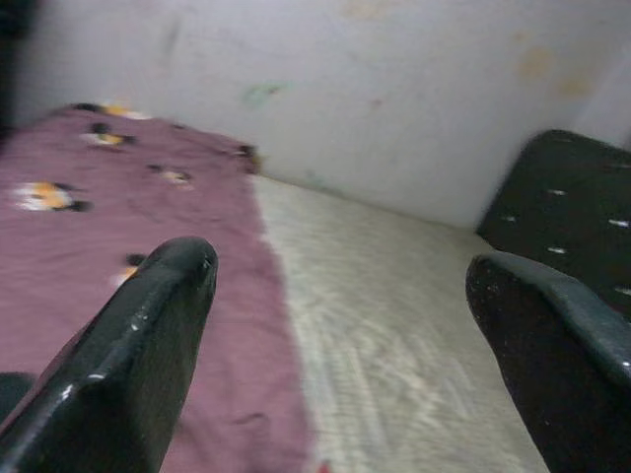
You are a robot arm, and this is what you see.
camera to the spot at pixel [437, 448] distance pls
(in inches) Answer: around 24.2 inches
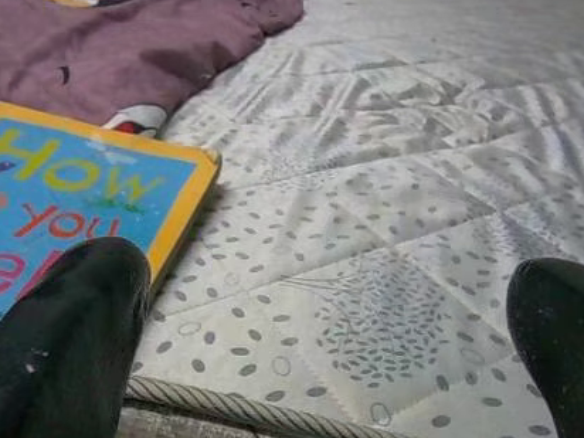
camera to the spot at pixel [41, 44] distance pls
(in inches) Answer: around 20.0 inches
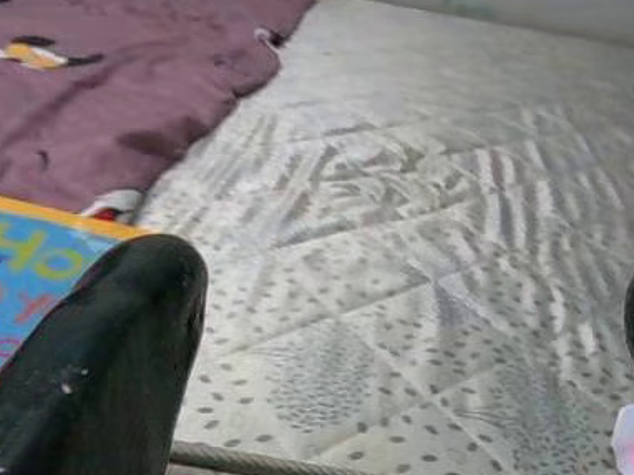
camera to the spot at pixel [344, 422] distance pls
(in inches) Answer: around 15.8 inches
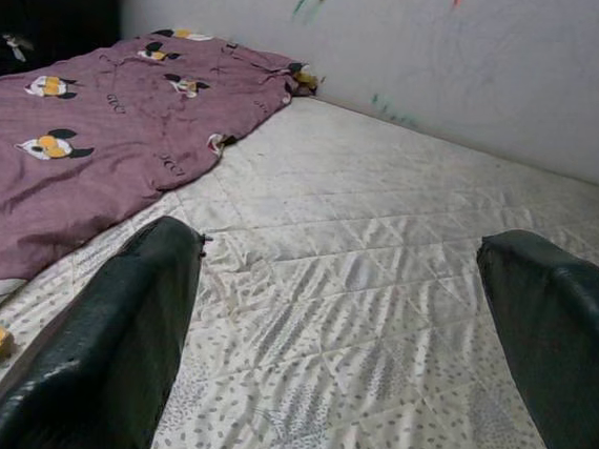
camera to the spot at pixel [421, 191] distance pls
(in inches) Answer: around 38.9 inches
